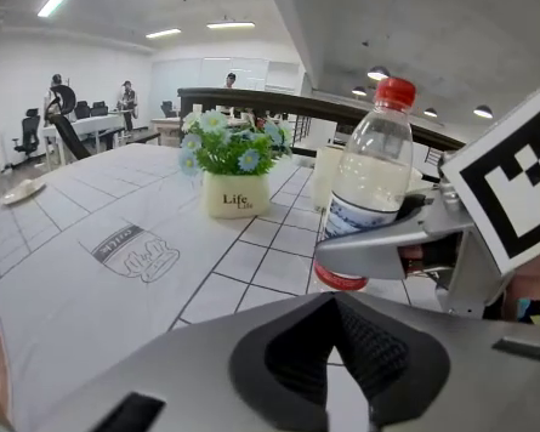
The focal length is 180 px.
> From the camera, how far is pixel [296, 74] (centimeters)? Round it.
369 cm
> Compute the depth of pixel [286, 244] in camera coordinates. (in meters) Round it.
0.27 m
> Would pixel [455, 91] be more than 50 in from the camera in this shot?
yes
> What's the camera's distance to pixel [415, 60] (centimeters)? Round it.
233 cm
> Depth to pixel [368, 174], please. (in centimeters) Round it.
11 cm
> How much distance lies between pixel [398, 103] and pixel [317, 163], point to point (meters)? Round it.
0.22 m
